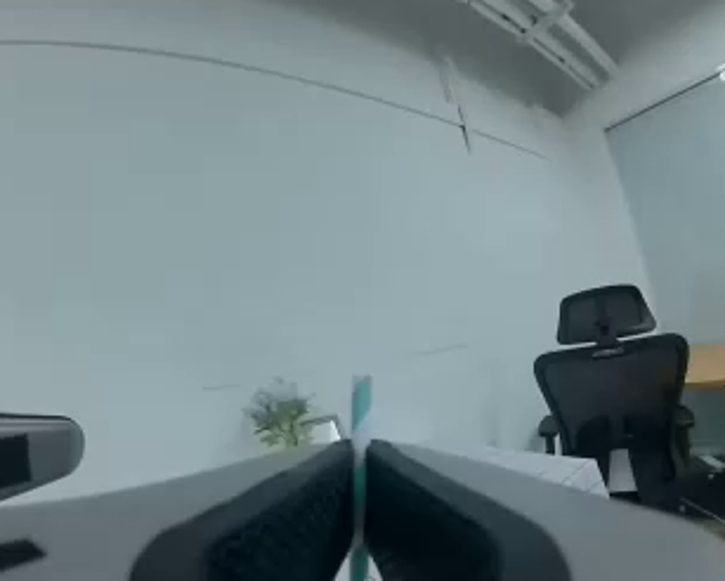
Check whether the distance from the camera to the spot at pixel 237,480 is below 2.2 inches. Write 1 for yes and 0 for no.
0
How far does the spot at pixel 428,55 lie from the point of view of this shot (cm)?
181.4
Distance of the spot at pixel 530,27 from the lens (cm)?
171.5
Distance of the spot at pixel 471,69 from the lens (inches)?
79.7
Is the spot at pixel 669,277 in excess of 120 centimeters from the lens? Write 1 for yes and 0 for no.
1
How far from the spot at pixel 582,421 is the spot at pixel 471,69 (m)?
2.106
